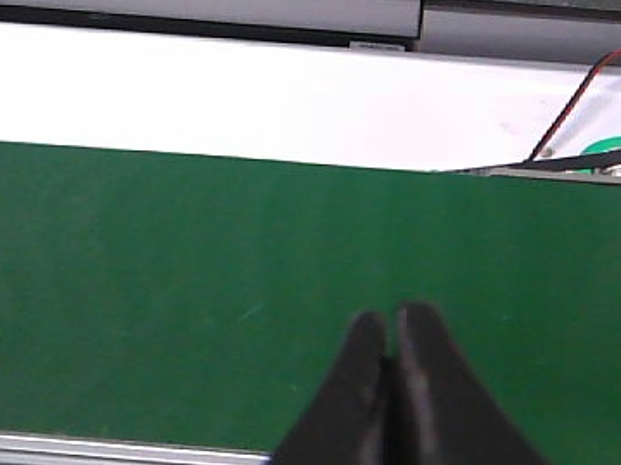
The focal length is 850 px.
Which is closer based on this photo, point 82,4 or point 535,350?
point 535,350

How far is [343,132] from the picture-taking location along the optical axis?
52.7 cm

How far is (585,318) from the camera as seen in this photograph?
34.5cm

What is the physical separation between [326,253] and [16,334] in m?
0.125

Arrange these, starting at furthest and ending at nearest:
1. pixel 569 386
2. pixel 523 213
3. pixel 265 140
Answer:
pixel 265 140 > pixel 523 213 > pixel 569 386

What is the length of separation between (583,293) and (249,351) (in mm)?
140

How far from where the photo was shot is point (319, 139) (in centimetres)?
52.3

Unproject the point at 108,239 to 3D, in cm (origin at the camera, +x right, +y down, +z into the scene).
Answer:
(-8.7, 0.2, 38.1)

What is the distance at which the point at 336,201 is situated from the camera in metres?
0.393

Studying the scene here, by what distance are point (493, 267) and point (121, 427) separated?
16.1cm

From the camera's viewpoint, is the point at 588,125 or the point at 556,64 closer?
the point at 588,125

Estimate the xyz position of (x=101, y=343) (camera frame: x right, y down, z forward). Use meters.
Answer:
(-0.080, 0.042, 0.346)

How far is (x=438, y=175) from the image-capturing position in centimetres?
40.2

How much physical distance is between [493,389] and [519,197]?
0.333 feet

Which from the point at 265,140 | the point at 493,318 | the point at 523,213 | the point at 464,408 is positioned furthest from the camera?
the point at 265,140

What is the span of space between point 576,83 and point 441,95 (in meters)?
0.093

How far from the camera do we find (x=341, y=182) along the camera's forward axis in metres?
0.400

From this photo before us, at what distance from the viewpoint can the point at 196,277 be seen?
36.6cm

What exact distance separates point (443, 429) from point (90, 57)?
539 mm

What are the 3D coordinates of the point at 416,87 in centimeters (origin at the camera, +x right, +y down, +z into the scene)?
(6.9, -9.6, 55.2)

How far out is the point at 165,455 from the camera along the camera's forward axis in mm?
319

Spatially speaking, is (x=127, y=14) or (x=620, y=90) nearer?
(x=620, y=90)

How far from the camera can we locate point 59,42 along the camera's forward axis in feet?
1.939
